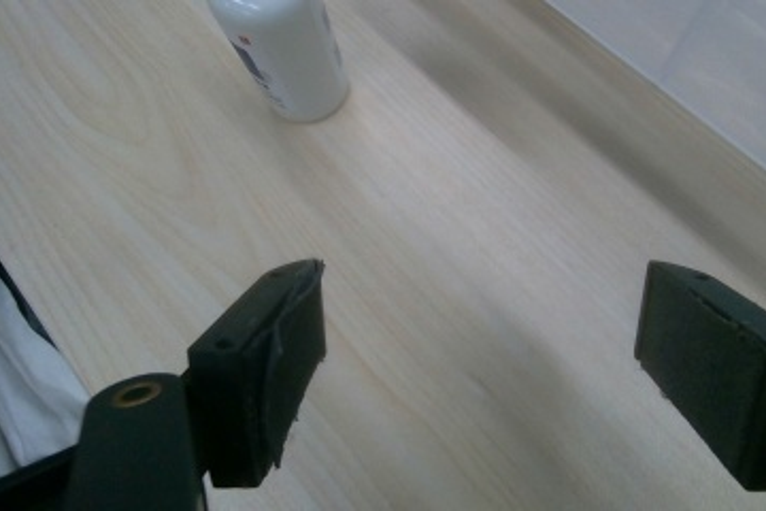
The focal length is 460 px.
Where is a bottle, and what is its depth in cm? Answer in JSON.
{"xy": [286, 47], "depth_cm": 13.5}
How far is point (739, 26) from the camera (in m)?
0.176
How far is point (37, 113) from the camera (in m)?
0.172
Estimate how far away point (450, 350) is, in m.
0.146
